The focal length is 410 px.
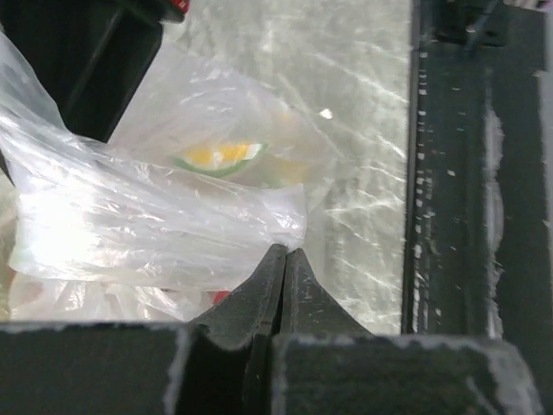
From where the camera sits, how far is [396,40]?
37.3 cm

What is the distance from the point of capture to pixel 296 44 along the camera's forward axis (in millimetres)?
369

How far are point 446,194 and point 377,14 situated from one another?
18.2cm

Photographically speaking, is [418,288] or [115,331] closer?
[115,331]

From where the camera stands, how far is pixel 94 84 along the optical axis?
145mm

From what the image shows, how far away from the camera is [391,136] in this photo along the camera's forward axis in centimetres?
35.2

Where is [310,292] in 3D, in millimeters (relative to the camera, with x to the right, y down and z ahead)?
(8, 20, 97)

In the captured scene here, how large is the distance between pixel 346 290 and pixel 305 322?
0.821ft

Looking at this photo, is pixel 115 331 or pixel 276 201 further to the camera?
pixel 276 201

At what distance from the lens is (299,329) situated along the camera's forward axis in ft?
0.25

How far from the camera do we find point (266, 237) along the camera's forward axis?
146 millimetres

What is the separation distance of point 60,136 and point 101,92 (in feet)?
0.09

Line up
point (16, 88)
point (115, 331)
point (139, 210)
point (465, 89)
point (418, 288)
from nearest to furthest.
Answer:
point (115, 331) < point (16, 88) < point (139, 210) < point (418, 288) < point (465, 89)

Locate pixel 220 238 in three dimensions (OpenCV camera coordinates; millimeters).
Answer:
(-19, 11, 147)

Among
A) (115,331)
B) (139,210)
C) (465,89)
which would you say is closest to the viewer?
(115,331)

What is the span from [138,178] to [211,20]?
0.912 ft

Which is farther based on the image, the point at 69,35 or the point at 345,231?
the point at 345,231

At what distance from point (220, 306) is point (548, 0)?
46.7 cm

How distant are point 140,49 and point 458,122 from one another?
295mm

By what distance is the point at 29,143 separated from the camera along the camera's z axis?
126 mm

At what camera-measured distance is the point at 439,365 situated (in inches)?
1.23

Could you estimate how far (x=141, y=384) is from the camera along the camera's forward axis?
3.2 centimetres

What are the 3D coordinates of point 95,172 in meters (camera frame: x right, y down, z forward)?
(-0.058, -0.011, 0.136)
